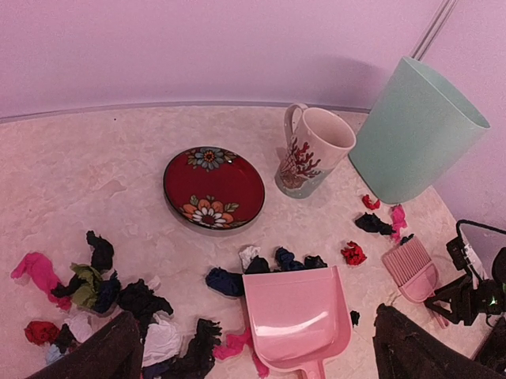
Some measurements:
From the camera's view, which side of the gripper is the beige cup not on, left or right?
Left.
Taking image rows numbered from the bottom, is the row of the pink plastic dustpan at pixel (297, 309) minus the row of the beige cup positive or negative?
Negative.
